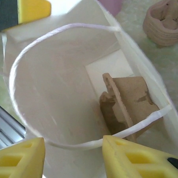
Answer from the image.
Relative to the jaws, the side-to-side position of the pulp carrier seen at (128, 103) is 6.9 centimeters to the right.
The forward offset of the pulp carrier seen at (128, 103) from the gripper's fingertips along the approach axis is 9.0 centimeters.
